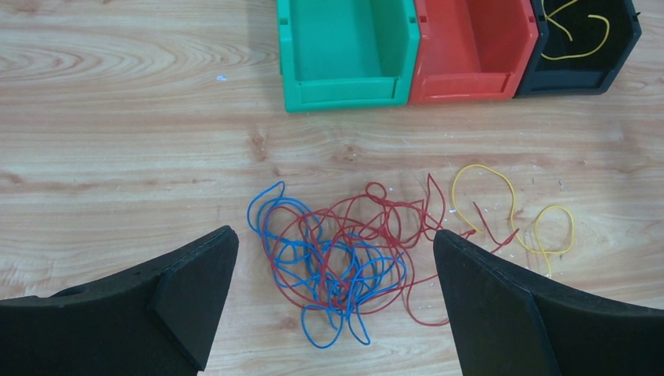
Q1. Would moving the gripper 100 mm in its pointing direction leave it still before the black bin located at (582, 74)?
A1. Yep

Q2. Left or right: where is the black bin located at (582, 74) relative to the jaws?
A2. right

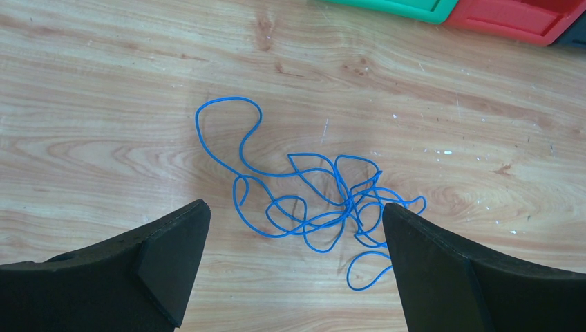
Q3. Would moving the gripper 320 mm in its pointing direction leave it still before the red bin located at (531, 21)?
A3. Nope

Q4. Left or right: where is the red bin located at (531, 21) relative to the jaws?
A4. right

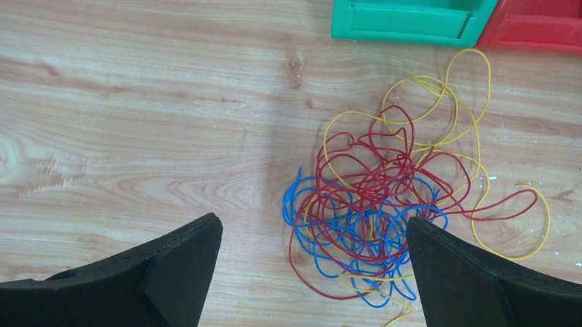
Q5. Would moving the gripper 300 mm in its pointing direction leave it still before the red bin located at (563, 26)?
A5. Nope

Q6. Left or right: where is the red bin located at (563, 26) relative to the jaws?
A6. right

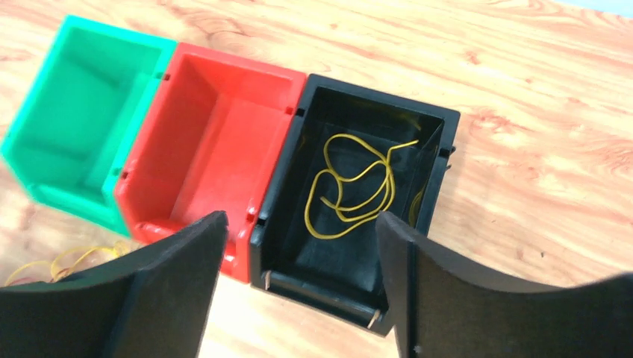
Q7. Would moving the gripper 100 mm in its pointing direction leave it still before the black bin located at (322, 272)?
A7. Nope

Q8. Left or right: where is the red bin located at (203, 156) relative to the jaws?
A8. left

